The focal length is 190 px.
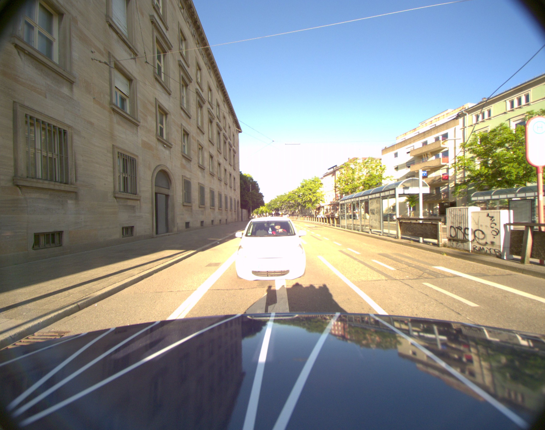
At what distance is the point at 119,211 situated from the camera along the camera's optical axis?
9234 millimetres

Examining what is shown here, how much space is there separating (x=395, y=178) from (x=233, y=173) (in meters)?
32.3

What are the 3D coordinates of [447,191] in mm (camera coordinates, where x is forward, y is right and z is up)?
(30080, 27378, 3990)

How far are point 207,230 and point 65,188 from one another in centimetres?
1293

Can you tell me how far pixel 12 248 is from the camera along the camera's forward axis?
5447mm

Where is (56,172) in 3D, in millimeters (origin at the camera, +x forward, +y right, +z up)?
(6572, -7447, 1533)

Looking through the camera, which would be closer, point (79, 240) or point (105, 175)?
point (79, 240)

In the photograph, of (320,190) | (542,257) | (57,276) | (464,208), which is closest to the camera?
(542,257)

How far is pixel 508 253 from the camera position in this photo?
518cm

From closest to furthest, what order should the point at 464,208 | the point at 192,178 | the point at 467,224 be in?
the point at 467,224, the point at 192,178, the point at 464,208

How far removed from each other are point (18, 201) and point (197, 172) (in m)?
13.6

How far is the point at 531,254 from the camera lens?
4599mm

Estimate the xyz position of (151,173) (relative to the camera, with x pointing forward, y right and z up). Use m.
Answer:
(11.62, -7.43, 2.64)

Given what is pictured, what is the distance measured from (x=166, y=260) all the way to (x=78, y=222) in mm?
3787

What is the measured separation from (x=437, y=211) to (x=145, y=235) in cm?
4061

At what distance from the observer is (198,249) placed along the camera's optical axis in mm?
9144

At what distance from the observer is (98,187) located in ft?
26.6

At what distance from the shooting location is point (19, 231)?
558 cm

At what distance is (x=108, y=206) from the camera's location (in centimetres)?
860

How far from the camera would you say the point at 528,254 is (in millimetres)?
4613

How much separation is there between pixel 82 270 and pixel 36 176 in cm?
361

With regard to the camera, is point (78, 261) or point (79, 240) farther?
point (79, 240)
